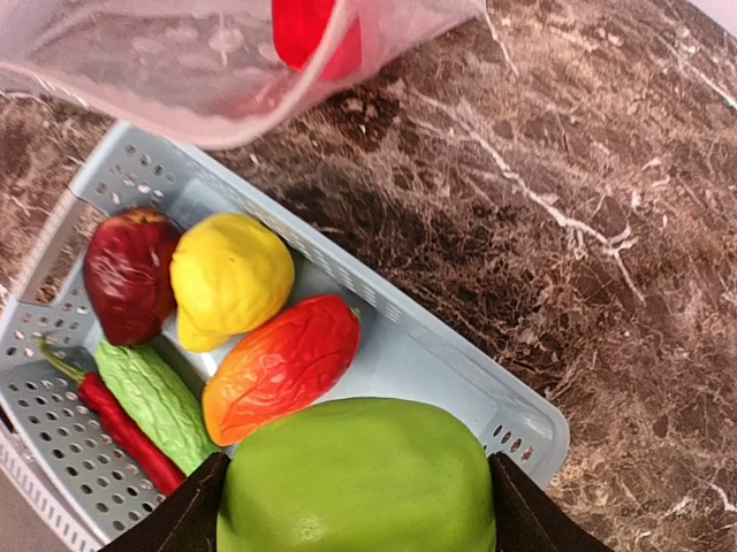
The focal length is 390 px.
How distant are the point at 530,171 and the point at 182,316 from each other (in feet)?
0.801

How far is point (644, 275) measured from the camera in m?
0.233

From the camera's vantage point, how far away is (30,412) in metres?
0.189

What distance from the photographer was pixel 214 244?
0.191 m

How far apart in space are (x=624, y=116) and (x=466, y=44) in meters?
0.143

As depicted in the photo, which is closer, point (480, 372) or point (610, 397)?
point (480, 372)

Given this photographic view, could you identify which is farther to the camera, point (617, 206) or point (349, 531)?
point (617, 206)

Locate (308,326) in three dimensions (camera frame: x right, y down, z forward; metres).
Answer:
(-0.026, 0.026, 0.205)

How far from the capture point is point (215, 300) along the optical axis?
0.187 meters

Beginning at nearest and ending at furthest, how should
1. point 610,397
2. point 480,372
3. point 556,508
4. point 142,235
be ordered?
1. point 556,508
2. point 480,372
3. point 142,235
4. point 610,397

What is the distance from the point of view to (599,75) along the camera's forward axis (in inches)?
10.21

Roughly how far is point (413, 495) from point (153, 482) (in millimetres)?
236

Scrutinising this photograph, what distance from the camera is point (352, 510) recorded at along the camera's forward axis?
66 millimetres

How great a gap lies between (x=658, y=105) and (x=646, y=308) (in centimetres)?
18.2

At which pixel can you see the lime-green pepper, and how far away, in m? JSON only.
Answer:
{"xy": [361, 477], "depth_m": 0.071}

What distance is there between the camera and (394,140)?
10.40 inches

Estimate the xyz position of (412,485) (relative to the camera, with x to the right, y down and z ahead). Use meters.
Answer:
(0.011, 0.042, 0.071)

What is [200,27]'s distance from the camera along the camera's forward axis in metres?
0.293
